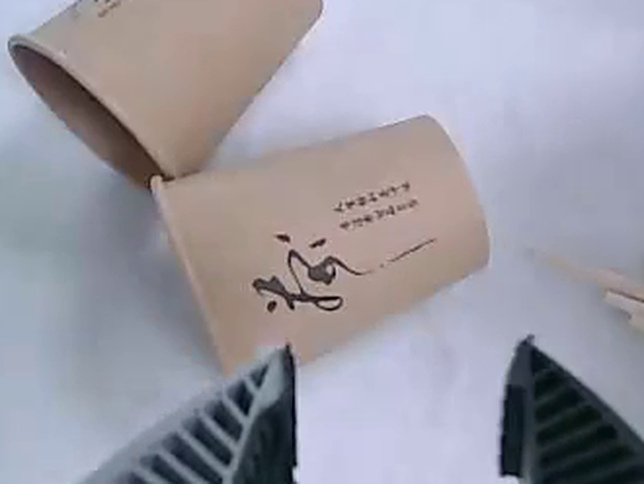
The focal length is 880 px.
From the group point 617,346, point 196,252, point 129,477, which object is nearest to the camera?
point 129,477

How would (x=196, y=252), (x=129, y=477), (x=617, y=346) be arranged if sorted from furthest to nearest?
(x=617, y=346) → (x=196, y=252) → (x=129, y=477)

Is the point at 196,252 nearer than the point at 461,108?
Yes

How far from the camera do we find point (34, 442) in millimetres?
305

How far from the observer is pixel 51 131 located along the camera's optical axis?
0.341 m

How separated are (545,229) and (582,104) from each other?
47 millimetres

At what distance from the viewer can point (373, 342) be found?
0.291 metres

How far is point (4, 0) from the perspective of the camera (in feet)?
1.198

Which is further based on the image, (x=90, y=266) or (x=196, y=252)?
(x=90, y=266)

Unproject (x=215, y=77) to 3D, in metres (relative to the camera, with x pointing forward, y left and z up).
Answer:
(0.277, 0.033, 0.052)

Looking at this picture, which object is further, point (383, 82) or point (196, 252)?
point (383, 82)

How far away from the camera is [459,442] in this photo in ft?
0.907

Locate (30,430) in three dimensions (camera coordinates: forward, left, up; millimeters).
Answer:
(307, 100, -64)

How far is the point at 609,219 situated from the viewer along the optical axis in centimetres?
28.6

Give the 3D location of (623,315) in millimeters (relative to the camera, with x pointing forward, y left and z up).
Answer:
(277, -95, -23)

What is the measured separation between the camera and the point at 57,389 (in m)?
0.309

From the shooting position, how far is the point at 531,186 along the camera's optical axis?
29.5 centimetres

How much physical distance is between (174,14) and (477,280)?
0.419 feet

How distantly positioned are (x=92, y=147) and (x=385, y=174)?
12.3 centimetres

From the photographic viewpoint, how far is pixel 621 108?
297 millimetres

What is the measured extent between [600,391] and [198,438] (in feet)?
0.628

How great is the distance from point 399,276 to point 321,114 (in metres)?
0.094

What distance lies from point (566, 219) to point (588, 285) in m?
0.023
